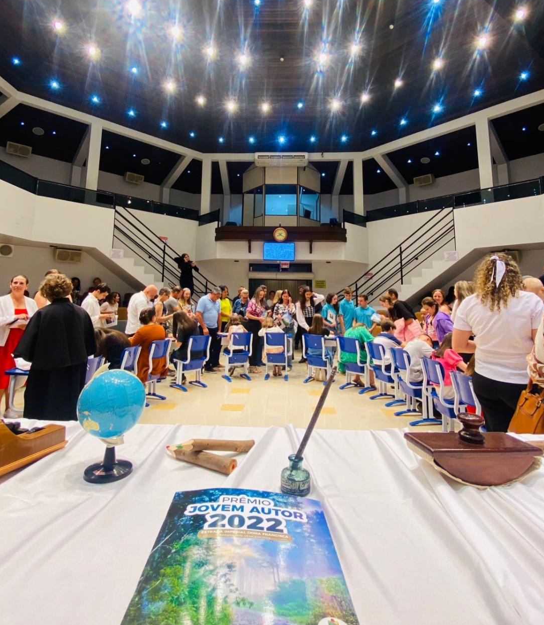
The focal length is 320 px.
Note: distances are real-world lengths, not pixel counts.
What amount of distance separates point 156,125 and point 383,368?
10.2 m

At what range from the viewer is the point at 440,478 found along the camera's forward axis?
2.64 feet

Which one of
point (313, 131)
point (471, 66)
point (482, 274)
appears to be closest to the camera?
point (482, 274)

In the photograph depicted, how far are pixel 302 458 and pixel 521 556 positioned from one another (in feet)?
1.47

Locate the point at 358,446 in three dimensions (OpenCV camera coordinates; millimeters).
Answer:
(268, 421, 1027)

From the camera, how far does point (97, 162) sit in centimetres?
946

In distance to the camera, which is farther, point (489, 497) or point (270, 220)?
point (270, 220)

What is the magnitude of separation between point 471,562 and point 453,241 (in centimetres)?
1016

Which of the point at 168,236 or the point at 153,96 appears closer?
the point at 153,96

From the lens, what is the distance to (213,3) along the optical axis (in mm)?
6393

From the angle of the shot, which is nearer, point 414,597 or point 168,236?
point 414,597

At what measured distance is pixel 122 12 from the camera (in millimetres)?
6445

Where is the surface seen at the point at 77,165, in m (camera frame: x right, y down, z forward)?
(-7.07, -5.34, 11.32)

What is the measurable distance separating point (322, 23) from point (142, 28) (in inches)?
155

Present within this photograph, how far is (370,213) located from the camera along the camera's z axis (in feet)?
37.8

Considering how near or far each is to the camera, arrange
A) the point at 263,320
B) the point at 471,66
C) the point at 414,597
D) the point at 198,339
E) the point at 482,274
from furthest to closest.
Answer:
the point at 471,66, the point at 263,320, the point at 198,339, the point at 482,274, the point at 414,597

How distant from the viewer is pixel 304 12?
666cm

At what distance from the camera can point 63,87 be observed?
8183 mm

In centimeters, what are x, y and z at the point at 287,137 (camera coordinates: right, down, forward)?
(51, -596, 1079)

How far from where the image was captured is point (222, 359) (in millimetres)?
7321

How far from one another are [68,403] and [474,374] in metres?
2.68

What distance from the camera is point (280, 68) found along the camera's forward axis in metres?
7.95

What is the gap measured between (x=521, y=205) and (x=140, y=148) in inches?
457
